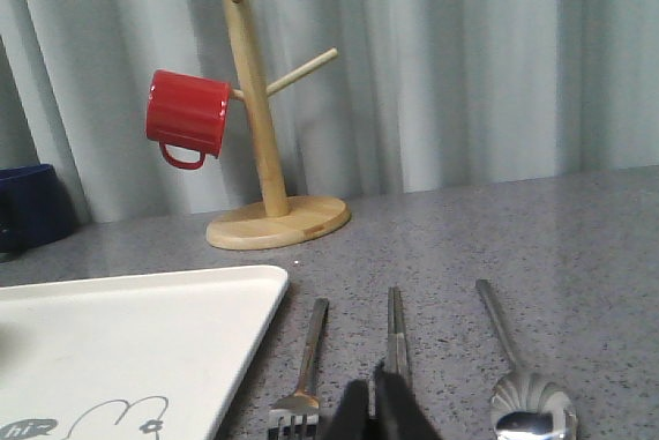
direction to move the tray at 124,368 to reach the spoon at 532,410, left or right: right
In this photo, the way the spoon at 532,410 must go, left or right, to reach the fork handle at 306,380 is left.
